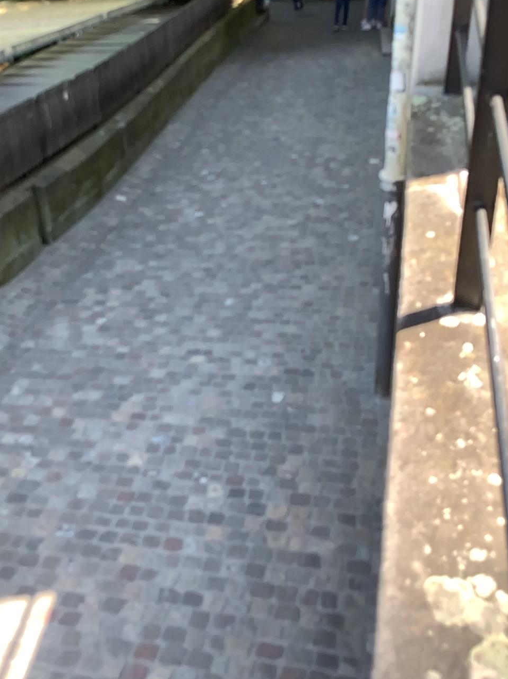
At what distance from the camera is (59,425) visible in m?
4.87

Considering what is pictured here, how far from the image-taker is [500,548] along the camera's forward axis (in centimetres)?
165

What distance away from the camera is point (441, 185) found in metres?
2.96

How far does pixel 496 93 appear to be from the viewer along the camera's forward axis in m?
1.94

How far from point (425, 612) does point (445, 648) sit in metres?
0.08

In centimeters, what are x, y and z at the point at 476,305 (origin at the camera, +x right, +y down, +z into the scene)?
(63, -10, 234)

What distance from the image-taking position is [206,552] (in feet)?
12.8

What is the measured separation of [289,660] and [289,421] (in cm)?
166

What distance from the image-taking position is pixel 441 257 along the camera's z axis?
2533 mm

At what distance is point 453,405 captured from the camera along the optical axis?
6.53 feet

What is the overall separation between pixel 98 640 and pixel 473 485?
2191 millimetres

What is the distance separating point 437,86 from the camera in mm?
3809

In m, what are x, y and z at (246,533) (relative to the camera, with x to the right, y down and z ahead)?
(-0.04, 0.90, 4.01)

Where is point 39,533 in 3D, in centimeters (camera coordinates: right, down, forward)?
(-102, 91, 405)

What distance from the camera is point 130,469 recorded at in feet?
14.7
